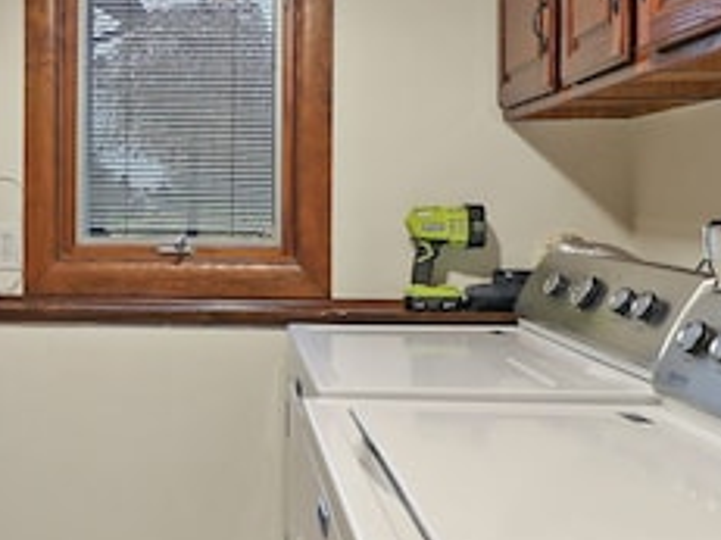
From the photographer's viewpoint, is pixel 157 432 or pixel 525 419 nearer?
pixel 525 419

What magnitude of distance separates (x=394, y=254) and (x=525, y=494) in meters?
1.51

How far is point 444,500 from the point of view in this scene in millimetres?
1003

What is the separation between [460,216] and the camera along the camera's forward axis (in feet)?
7.86

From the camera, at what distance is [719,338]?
145 cm

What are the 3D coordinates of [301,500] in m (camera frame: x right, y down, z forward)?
(-0.10, 0.36, 1.57)

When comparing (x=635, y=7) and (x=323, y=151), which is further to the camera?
(x=323, y=151)

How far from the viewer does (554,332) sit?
2089 millimetres

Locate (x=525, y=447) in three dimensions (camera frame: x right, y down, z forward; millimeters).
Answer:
(189, 211, 1230)

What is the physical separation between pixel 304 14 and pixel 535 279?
86 cm

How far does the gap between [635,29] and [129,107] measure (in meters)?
1.34

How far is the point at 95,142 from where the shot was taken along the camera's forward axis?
2.48m

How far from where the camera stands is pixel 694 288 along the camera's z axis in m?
1.64

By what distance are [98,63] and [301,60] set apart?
21.0 inches

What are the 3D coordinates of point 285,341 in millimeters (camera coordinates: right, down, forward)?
(-187, 169, 2324)

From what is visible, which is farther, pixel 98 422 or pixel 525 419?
pixel 98 422

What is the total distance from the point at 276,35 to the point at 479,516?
1.77 metres

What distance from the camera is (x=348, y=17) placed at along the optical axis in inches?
97.3

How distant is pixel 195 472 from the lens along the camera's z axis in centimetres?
232

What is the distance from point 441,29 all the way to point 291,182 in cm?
54

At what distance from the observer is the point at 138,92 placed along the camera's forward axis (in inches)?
97.6
